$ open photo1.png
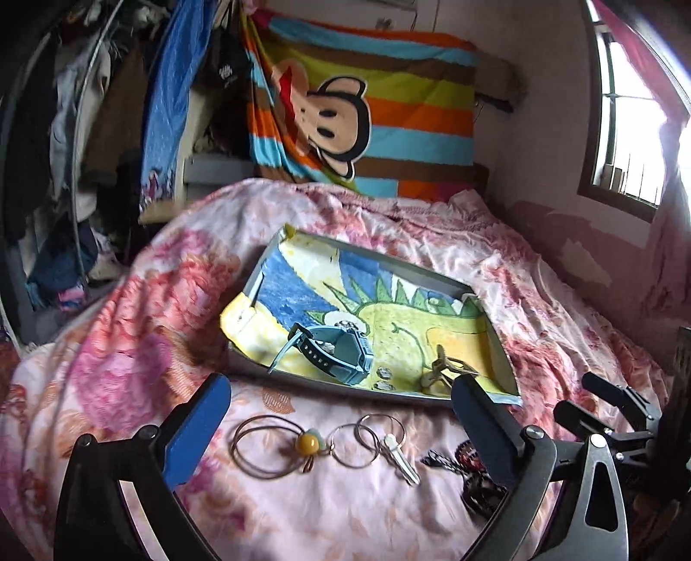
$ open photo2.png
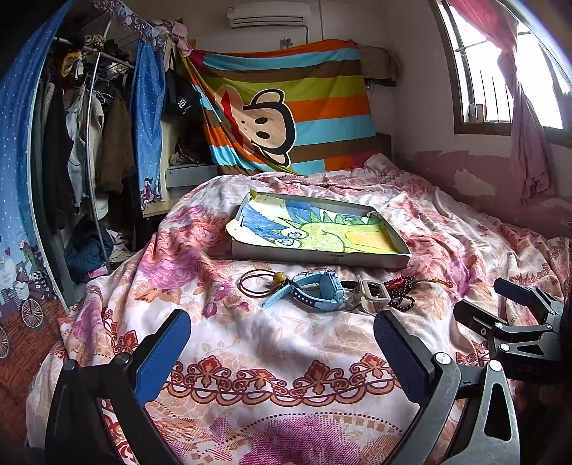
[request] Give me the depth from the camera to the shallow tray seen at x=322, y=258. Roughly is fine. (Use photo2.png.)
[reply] about 38 centimeters
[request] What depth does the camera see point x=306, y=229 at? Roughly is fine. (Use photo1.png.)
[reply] about 49 centimeters
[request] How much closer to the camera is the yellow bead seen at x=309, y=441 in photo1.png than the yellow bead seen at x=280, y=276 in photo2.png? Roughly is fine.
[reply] 13 centimeters
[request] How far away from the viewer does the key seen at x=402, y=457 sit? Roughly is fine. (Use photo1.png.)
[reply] about 21 centimeters
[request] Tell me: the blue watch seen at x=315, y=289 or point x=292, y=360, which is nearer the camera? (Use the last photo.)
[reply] point x=292, y=360
